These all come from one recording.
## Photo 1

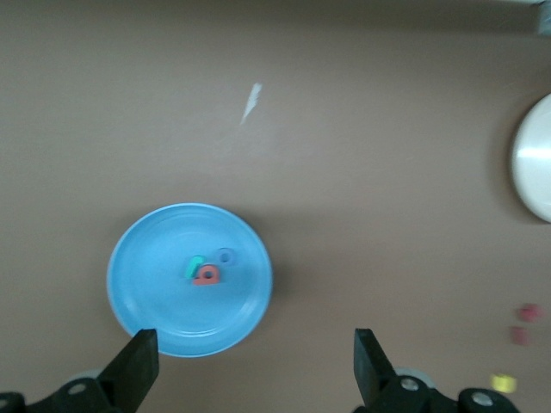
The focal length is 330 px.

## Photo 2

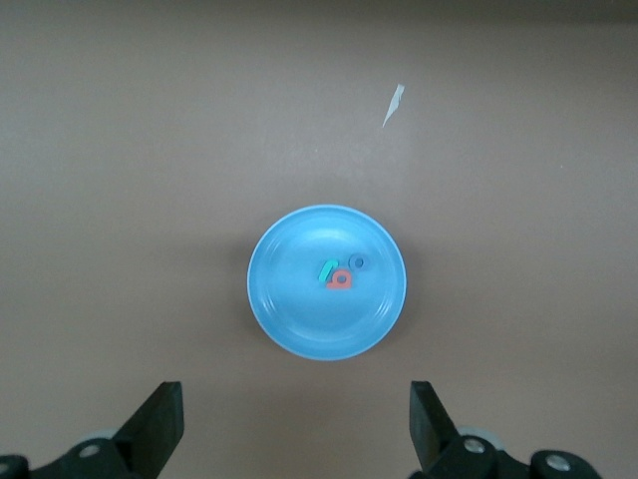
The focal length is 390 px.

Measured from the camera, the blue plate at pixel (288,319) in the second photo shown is 50.4 cm away.
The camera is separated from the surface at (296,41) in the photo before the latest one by 42.6 cm.
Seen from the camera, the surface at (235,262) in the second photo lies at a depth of 50.6 cm.
